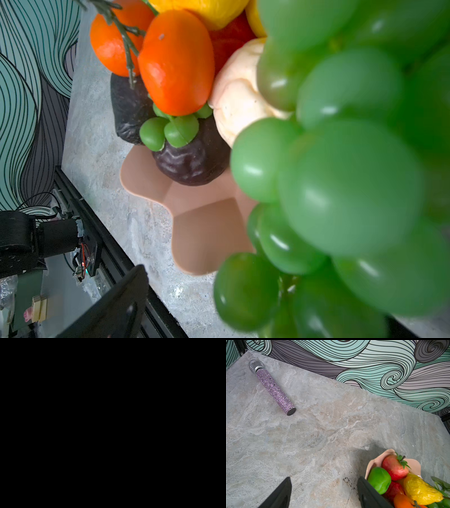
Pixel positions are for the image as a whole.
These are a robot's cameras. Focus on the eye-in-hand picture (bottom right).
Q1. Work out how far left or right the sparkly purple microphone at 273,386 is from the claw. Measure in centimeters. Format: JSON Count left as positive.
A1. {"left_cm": 16.6}

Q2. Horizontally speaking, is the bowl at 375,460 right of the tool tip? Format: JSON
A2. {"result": true}

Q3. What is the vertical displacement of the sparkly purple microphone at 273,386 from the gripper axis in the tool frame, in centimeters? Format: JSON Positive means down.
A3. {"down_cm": -5.7}

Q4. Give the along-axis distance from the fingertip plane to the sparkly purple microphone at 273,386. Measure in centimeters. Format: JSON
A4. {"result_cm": 27.7}

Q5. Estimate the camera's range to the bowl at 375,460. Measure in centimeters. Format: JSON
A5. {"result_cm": 27.7}

